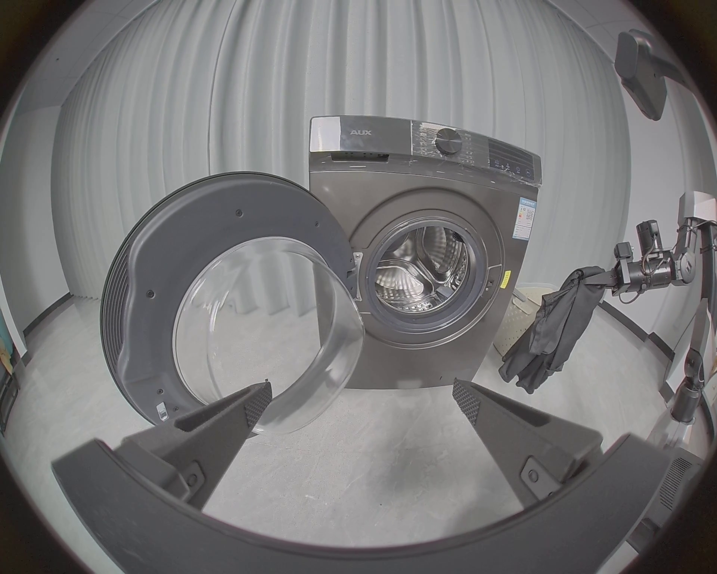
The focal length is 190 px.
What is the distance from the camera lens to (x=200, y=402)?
18.1 cm

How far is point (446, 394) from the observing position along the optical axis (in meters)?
0.675

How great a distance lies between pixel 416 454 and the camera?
474 millimetres

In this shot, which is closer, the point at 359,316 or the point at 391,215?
the point at 359,316

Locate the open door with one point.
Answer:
[171,246]

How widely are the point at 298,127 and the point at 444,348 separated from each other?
1108 millimetres

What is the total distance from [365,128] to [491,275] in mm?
501

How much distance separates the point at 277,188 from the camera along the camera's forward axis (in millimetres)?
228

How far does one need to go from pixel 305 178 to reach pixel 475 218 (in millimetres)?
768

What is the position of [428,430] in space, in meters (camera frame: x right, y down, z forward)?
(0.240, 0.493, 0.547)

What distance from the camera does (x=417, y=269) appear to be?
0.801 meters

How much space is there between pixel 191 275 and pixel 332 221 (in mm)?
239

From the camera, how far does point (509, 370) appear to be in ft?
1.393

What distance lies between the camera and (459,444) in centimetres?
48.4

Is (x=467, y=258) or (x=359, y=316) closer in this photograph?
(x=359, y=316)

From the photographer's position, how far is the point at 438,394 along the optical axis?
0.677 meters

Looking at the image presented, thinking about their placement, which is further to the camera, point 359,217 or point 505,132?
point 505,132

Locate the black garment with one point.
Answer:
(553,329)

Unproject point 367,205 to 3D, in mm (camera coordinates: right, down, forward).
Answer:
(20, -182, 415)
